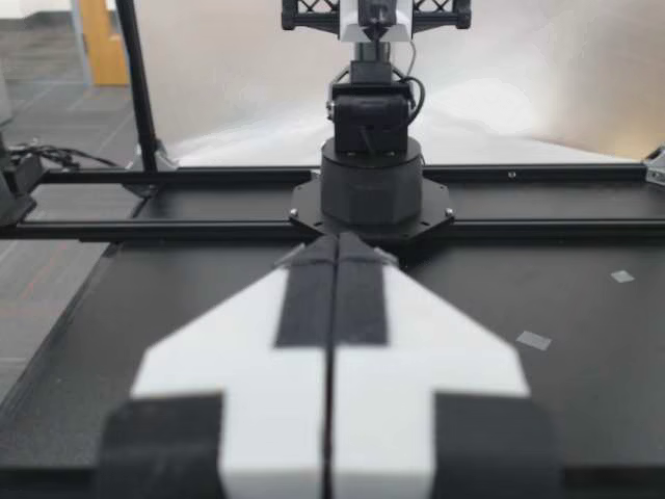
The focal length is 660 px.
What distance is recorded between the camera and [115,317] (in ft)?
2.220

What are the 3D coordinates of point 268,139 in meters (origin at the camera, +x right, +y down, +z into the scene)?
(-0.095, -0.187, 1.040)

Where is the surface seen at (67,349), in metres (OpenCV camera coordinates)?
(-0.250, 0.087, 0.631)

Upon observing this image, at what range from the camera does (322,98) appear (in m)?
1.027

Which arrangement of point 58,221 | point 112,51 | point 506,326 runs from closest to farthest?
1. point 506,326
2. point 58,221
3. point 112,51

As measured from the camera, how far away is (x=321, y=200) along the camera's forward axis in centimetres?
81.0

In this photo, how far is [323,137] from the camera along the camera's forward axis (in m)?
1.050

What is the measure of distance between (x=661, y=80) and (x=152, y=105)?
75.5 cm

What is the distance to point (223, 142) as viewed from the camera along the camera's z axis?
102.6cm

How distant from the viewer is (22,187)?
0.917 m

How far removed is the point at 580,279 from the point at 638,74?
0.454 metres

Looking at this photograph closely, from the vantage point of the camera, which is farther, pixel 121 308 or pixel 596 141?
pixel 596 141

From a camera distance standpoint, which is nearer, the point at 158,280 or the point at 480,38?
the point at 158,280

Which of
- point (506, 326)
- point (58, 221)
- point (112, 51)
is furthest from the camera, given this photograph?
point (112, 51)

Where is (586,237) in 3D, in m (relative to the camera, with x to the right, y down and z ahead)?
(0.306, -0.025, 0.788)

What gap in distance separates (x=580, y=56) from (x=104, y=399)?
2.722 feet

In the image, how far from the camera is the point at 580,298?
67.5 cm

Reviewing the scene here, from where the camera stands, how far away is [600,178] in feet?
3.039

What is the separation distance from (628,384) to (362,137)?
0.367m

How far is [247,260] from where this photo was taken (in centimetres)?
77.3

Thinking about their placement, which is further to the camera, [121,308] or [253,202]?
[253,202]

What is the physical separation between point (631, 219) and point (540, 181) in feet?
0.526

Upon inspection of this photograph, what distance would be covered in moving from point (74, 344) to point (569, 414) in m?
0.455
